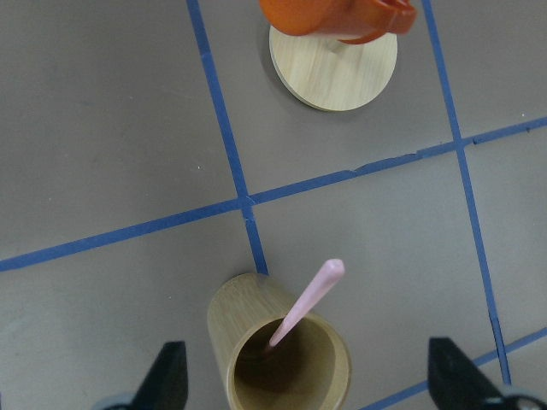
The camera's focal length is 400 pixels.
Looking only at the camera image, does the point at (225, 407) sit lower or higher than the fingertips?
lower
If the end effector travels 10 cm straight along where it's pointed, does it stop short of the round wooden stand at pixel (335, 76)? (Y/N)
Y
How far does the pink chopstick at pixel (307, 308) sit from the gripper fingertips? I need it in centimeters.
roughly 4.8 cm
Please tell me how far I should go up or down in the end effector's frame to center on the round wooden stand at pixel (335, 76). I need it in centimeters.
15.9 cm up
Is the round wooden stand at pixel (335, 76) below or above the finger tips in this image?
above
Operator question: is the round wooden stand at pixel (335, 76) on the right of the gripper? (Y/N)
Y
